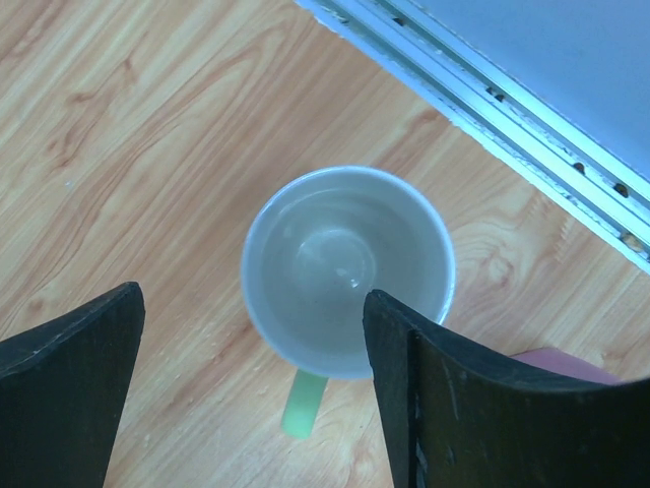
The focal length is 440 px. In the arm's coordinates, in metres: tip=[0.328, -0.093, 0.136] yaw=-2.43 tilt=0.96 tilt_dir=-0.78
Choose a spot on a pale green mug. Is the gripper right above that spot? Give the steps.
Pale green mug: at (349, 236)
Where the gripper would land: (260, 292)
Gap right in the image ≈ 0.042 m
Gap up in the image ≈ 0.030 m
Image right, in the arm's axes = (cos(yaw), sin(yaw)) = (cos(-2.43), sin(-2.43)) = (-0.757, -0.653)
Image up, in the arm's axes = (-sin(yaw), cos(yaw)) = (0.653, -0.757)
Move = gap right · image right + gap up · image up = 0.042 · (-0.757, -0.653) + 0.030 · (0.653, -0.757) = (-0.012, -0.050) m
Goal = tip + move = (0.328, -0.093) + (-0.012, -0.050) = (0.316, -0.143) m
Distance to move = √((-0.012)² + (-0.050)²) = 0.051 m
Lined up (within 0.02 m)? 0.051 ≥ 0.02, so no
